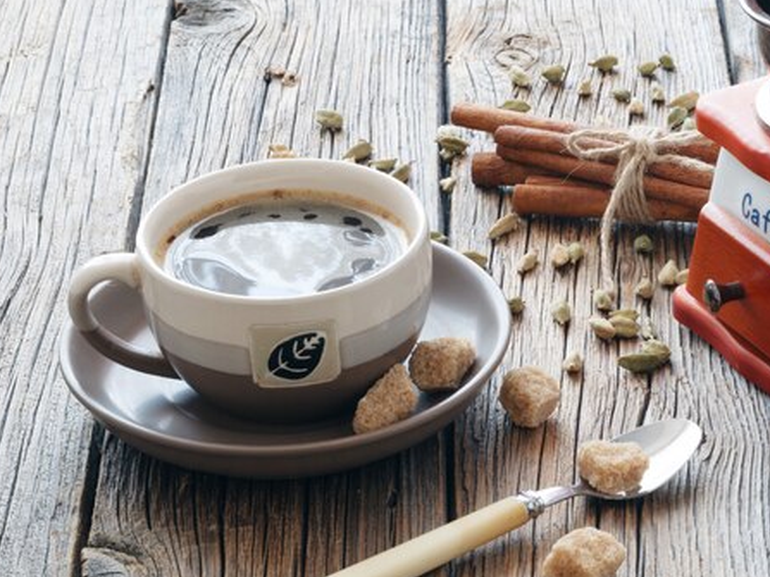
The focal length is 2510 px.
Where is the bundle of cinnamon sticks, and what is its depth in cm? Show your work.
Location: (576, 176)
Opposite edges: (452, 121), (707, 186)
Size in pixels = √((707 - 452)² + (186 - 121)²) = 263 px
Real size ≈ 10.2 cm
Depth = focal length · real size / size in pixels = 2510 · 10.2 / 263 = 97.3 cm
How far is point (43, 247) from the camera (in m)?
0.968
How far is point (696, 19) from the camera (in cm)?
111.9
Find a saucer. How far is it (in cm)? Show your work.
Location: (276, 443)
Opposite edges: (90, 412), (503, 353)
Size in pixels = √((503 - 90)² + (412 - 353)²) = 417 px
Real size ≈ 13.8 cm
Depth = focal length · real size / size in pixels = 2510 · 13.8 / 417 = 83.1 cm
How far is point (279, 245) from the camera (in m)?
0.832
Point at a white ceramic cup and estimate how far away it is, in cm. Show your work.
Location: (267, 324)
Opposite edges: (71, 317), (429, 290)
Size in pixels = √((429 - 71)² + (317 - 290)²) = 359 px
Real size ≈ 11.6 cm
Depth = focal length · real size / size in pixels = 2510 · 11.6 / 359 = 81.1 cm
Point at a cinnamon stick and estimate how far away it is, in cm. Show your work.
Location: (667, 166)
Opposite edges: (493, 135), (712, 162)
Size in pixels = √((712 - 493)² + (162 - 135)²) = 221 px
Real size ≈ 8.5 cm
Depth = focal length · real size / size in pixels = 2510 · 8.5 / 221 = 96.5 cm
